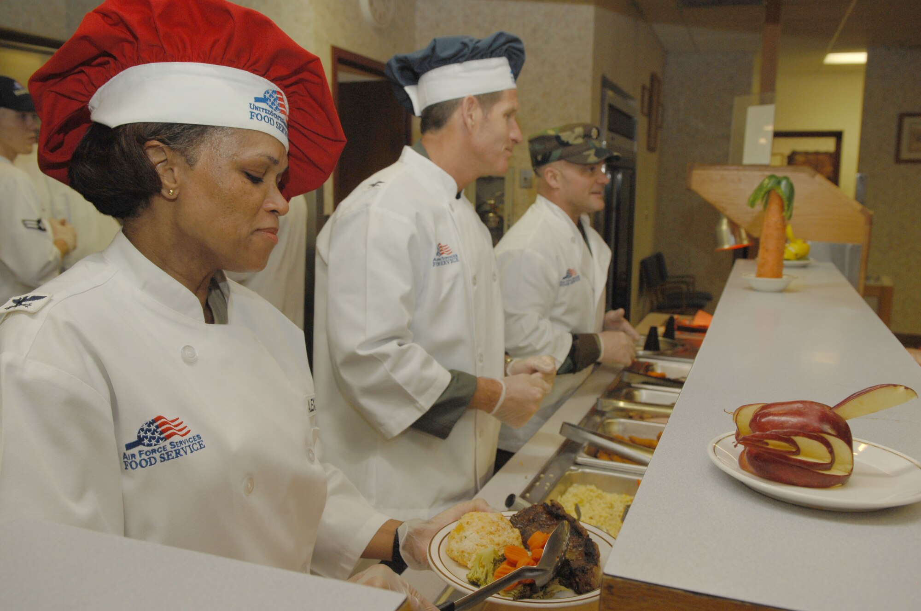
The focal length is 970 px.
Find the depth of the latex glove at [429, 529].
Approximately 1.59 m.
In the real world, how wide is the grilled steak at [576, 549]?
roughly 0.08 m
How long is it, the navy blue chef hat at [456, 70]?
It's about 0.30 m long.
